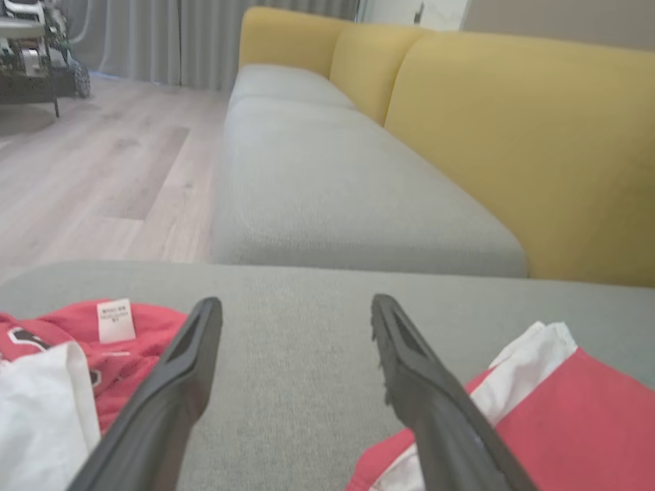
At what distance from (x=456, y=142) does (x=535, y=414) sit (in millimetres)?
890

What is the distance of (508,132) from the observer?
0.86m

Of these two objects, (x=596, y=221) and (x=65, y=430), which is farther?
(x=596, y=221)

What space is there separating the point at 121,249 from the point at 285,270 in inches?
31.35

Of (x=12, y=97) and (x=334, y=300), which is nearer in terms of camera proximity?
(x=334, y=300)

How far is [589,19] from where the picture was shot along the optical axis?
1.05 metres

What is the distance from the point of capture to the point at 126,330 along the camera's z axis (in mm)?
276

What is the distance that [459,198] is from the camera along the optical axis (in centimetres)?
81.9

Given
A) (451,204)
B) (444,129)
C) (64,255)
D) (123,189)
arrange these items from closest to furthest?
1. (451,204)
2. (64,255)
3. (444,129)
4. (123,189)

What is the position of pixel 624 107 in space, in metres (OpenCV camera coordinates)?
(0.467, -0.218, 0.631)

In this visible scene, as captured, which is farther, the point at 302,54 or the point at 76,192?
the point at 302,54

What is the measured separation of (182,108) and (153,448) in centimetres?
275.3

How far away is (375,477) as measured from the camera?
0.608 ft

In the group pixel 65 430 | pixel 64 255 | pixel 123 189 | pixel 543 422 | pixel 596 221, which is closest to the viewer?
pixel 65 430

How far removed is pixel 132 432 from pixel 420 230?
637 millimetres

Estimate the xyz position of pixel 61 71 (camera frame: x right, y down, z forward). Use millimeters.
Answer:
(-1619, -1069, 2149)

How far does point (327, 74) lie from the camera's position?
247.0cm

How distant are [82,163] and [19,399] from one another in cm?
159.2

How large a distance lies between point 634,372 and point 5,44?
9.874ft

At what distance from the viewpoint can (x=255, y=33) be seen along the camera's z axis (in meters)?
2.38

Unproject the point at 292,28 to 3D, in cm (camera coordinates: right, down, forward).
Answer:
(-22.8, -135.8, 236.0)

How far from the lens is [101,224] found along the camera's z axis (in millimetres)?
1103

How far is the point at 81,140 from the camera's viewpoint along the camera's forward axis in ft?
5.51
